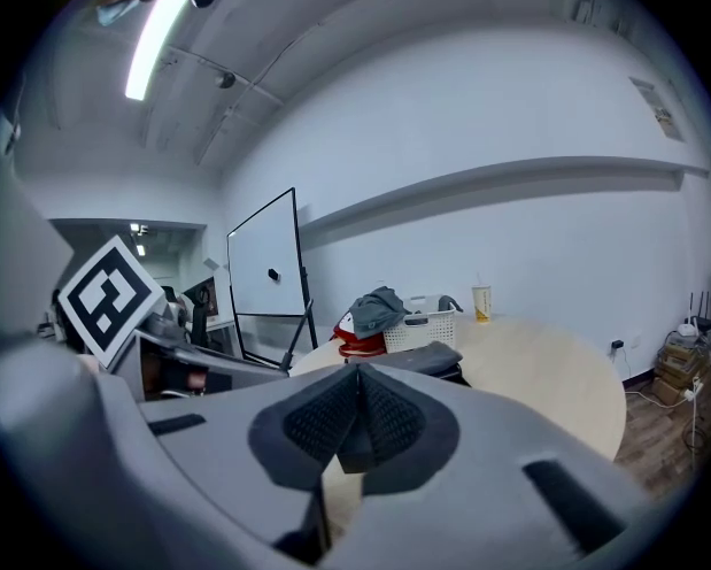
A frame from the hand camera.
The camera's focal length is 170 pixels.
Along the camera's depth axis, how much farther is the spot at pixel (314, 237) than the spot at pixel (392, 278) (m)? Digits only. 0.292
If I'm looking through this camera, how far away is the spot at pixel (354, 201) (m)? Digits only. 0.988
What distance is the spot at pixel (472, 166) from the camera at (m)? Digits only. 0.639
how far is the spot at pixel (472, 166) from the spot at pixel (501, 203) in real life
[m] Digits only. 0.259
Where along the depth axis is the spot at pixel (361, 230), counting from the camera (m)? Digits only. 1.143
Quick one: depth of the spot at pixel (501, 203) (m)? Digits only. 0.699
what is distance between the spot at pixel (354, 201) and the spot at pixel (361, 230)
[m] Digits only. 0.210
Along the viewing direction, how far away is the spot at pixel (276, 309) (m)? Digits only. 1.265
